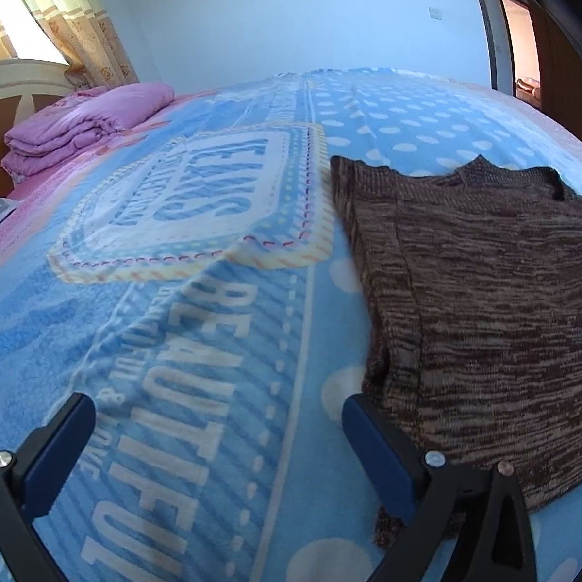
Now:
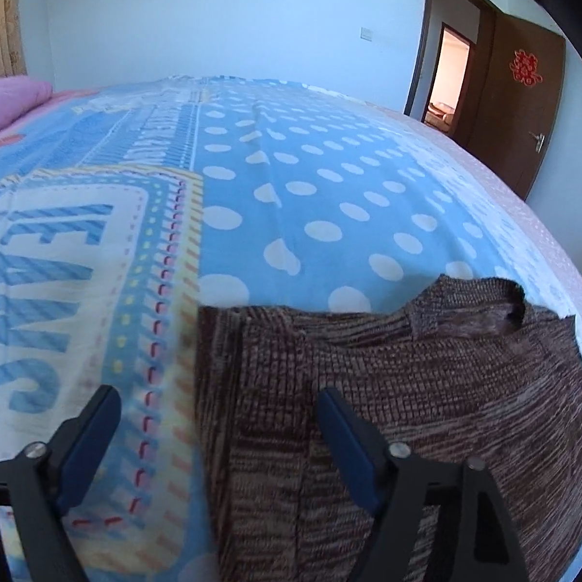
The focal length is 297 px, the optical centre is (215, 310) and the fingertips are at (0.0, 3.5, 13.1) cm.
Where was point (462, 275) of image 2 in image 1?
[509, 168]
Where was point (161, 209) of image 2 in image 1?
[299, 139]
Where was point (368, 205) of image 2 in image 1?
[438, 137]
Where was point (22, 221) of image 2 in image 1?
[203, 152]
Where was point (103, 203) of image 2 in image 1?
[261, 138]
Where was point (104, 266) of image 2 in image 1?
[270, 162]
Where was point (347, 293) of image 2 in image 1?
[421, 171]
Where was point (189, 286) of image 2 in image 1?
[323, 163]
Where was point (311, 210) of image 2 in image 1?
[397, 139]
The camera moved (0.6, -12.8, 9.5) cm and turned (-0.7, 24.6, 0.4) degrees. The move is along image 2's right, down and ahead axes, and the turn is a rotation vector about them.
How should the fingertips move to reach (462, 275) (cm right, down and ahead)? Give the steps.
In image 1: (509, 168)
Lens distortion: too large to triangulate
Depth ≈ 19.9 cm
Right of the camera ≈ 22.5 cm
Down from the camera ≈ -3.2 cm
From the fingertips = (right, down, depth) - fingertips = (22.5, -3.2, 19.9) - (0.0, 3.5, 13.1) = (22.5, -6.7, 6.8) cm
If I closed now, would that point be between the fingertips? no
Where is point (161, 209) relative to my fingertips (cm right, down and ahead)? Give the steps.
In image 1: (299, 139)
Lens distortion: too large to triangulate
Depth ≈ 21.5 cm
Right of the camera ≈ -4.1 cm
Down from the camera ≈ -7.7 cm
From the fingertips = (right, down, depth) - fingertips = (-4.1, -7.7, 21.5) - (0.0, 3.5, 13.1) = (-4.1, -11.2, 8.4) cm
If I closed now, would that point be between the fingertips? no
